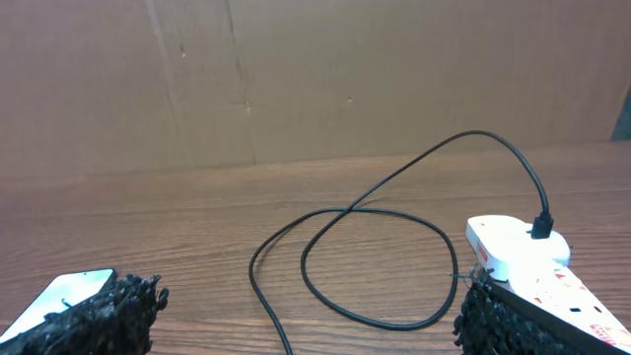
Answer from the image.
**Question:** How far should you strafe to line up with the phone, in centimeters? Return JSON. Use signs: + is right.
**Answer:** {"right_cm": -27.8}

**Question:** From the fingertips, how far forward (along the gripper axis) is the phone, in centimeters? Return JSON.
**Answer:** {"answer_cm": 20.5}

